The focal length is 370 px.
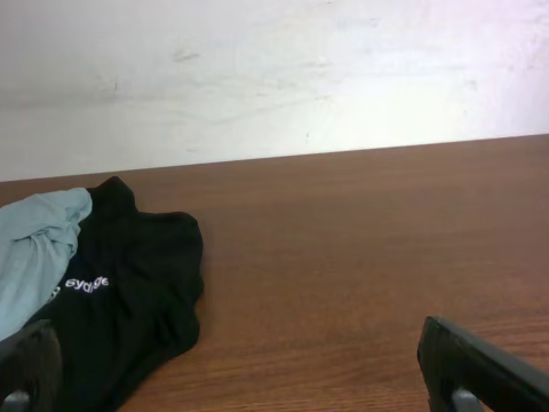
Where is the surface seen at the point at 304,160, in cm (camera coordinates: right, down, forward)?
(4.8, -7.3, 60.9)

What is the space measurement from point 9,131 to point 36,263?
342 millimetres

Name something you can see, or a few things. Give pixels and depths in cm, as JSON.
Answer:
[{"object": "white wall", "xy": [243, 79], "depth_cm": 57.0}, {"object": "black shirt", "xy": [132, 299], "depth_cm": 30.9}]

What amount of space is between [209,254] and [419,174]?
333 mm

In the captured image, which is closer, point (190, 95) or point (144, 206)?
point (144, 206)

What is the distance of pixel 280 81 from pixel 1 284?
0.453 metres

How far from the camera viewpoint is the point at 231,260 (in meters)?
0.391

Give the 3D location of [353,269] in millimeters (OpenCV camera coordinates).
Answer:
(78, 63, 377)

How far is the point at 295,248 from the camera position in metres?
0.407

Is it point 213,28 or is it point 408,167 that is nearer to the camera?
point 213,28

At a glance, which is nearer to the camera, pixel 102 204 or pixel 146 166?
pixel 102 204

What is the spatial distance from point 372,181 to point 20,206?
460 mm

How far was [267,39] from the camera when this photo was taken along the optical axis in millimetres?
545

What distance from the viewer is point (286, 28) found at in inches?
21.26

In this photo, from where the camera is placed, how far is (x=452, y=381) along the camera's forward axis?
0.085 metres

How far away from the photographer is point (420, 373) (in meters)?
0.278

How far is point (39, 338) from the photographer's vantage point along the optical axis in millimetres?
81

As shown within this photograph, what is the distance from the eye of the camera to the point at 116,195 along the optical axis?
0.479 metres
